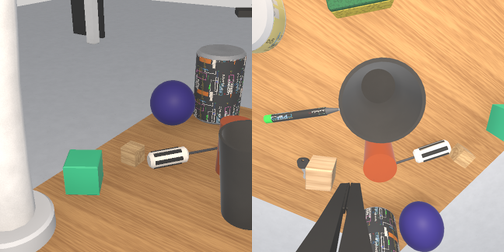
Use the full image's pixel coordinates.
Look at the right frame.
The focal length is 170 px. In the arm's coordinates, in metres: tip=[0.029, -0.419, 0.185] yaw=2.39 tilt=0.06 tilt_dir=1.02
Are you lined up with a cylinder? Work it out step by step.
Cylinder: pixel (379, 161)
Spot straight below the gripper: (360, 125)
Gap right in the image: about 0.026 m
Gap up in the image: about -0.016 m
Image right, in the arm's axes = (cos(yaw), sin(yaw)) = (cos(2.39), sin(2.39)) = (-0.731, 0.683)
Image up, in the arm's axes = (-sin(yaw), cos(yaw)) = (-0.683, -0.731)
Move = gap right * image right + gap up * image up = 0.026 * (-0.731, 0.683) + (-0.016) * (-0.683, -0.731) = (-0.008, 0.029) m
Goal = tip + move = (0.029, -0.419) + (-0.008, 0.029) = (0.021, -0.390) m
Length of the move = sqrt((-0.008)^2 + 0.029^2) = 0.030 m
Lined up (within 0.02 m)? 0.030 >= 0.02, so no
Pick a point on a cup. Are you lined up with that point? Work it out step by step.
Cup: pixel (382, 100)
Spot straight below the gripper: (360, 125)
Gap right in the image: about 0.032 m
Gap up in the image: about 0.038 m
Image right, in the arm's axes = (cos(yaw), sin(yaw)) = (cos(2.39), sin(2.39)) = (-0.731, 0.683)
Image up, in the arm's axes = (-sin(yaw), cos(yaw)) = (-0.683, -0.731)
Move = gap right * image right + gap up * image up = 0.032 * (-0.731, 0.683) + 0.038 * (-0.683, -0.731) = (-0.049, -0.006) m
Goal = tip + move = (0.029, -0.419) + (-0.049, -0.006) = (-0.020, -0.425) m
Length of the move = sqrt((-0.049)^2 + (-0.006)^2) = 0.049 m
Lined up (within 0.02 m)? 0.049 >= 0.02, so no
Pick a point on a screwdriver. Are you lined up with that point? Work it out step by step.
Screwdriver: pixel (429, 151)
Spot straight below the gripper: (360, 125)
Gap right in the image: about 0.099 m
Gap up in the image: about -0.033 m
Image right, in the arm's axes = (cos(yaw), sin(yaw)) = (cos(2.39), sin(2.39)) = (-0.731, 0.683)
Image up, in the arm's axes = (-sin(yaw), cos(yaw)) = (-0.683, -0.731)
Move = gap right * image right + gap up * image up = 0.099 * (-0.731, 0.683) + (-0.033) * (-0.683, -0.731) = (-0.050, 0.092) m
Goal = tip + move = (0.029, -0.419) + (-0.050, 0.092) = (-0.021, -0.327) m
Length of the move = sqrt((-0.050)^2 + 0.092^2) = 0.105 m
Lined up (within 0.02 m)? 0.105 >= 0.02, so no
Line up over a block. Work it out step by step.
Block: pixel (320, 173)
Spot straight below the gripper: (360, 125)
Gap right in the image: about -0.052 m
Gap up in the image: about -0.054 m
Image right, in the arm's axes = (cos(yaw), sin(yaw)) = (cos(2.39), sin(2.39)) = (-0.731, 0.683)
Image up, in the arm's axes = (-sin(yaw), cos(yaw)) = (-0.683, -0.731)
Move = gap right * image right + gap up * image up = -0.052 * (-0.731, 0.683) + (-0.054) * (-0.683, -0.731) = (0.075, 0.004) m
Goal = tip + move = (0.029, -0.419) + (0.075, 0.004) = (0.104, -0.415) m
Length of the move = sqrt(0.075^2 + 0.004^2) = 0.075 m
Lined up already (within 0.02 m)? 0.075 >= 0.02, so no
